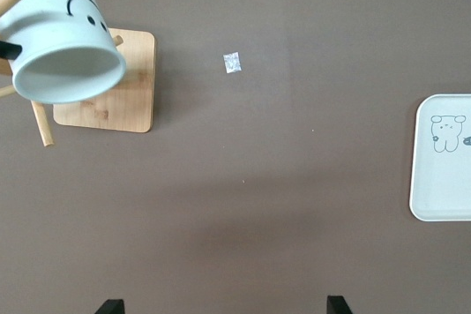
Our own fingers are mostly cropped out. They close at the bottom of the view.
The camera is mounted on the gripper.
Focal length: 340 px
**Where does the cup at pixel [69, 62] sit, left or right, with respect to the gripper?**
Left

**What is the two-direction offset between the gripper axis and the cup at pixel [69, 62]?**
Left by 179 millimeters / up by 164 millimeters

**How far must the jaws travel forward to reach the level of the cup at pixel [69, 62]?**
~206 millimeters

